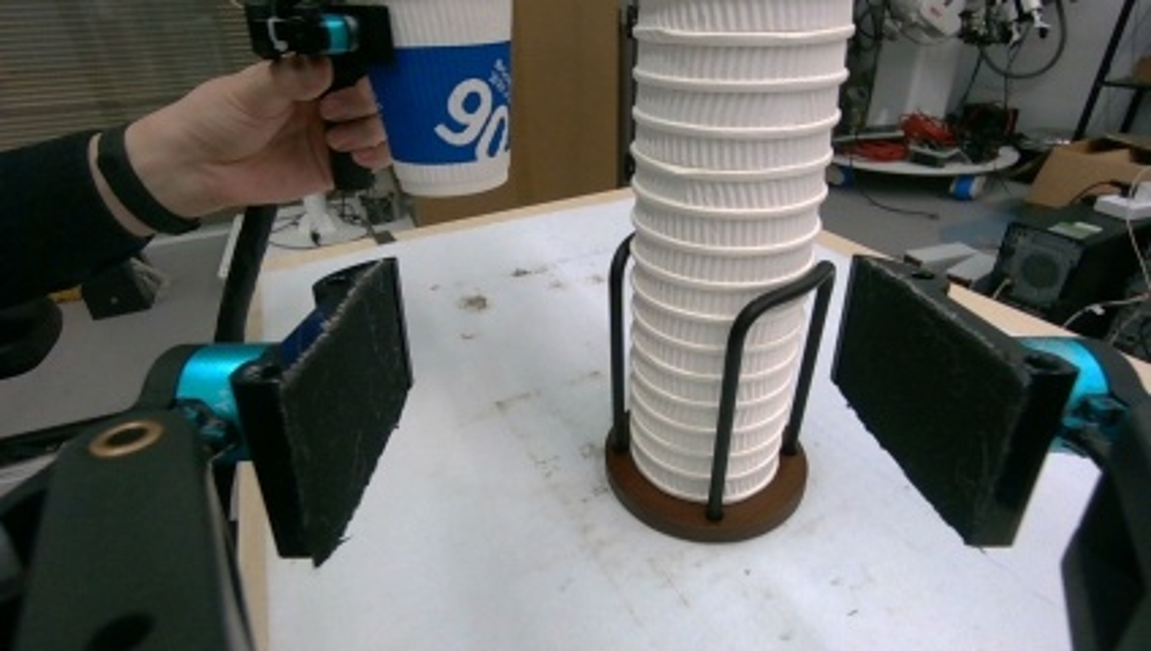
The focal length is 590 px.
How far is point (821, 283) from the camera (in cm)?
23.9
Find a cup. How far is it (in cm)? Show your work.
Pixel: (441, 88)
Opposite edges: (378, 99), (508, 99)
Size in the image = 508 - 378 = 130 px
Real size ≈ 6.0 cm
Distance = focal length · real size / size in the image = 590 · 6.0 / 130 = 27.2 cm
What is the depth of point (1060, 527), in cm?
28.0
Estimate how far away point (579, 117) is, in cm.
210.6
